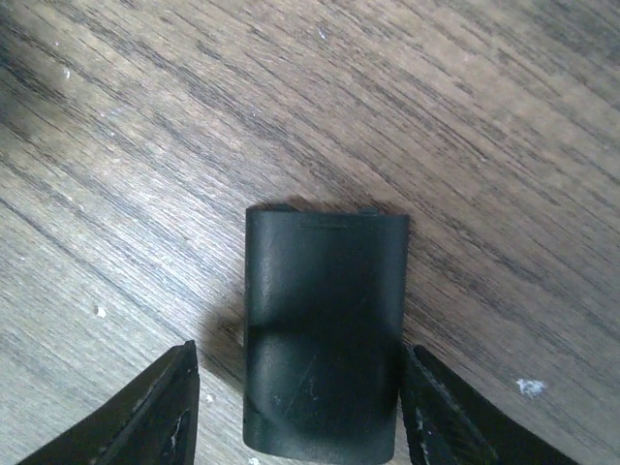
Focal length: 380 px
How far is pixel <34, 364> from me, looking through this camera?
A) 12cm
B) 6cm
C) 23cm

A

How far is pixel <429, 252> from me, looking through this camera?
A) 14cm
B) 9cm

B

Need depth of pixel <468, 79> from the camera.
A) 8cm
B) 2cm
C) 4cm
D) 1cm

A

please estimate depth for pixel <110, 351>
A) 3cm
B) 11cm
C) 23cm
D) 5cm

B

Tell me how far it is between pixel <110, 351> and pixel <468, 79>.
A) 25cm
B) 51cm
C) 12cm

C

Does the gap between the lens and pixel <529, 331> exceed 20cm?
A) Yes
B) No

B

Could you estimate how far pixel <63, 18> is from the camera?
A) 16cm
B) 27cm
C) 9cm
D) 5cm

C

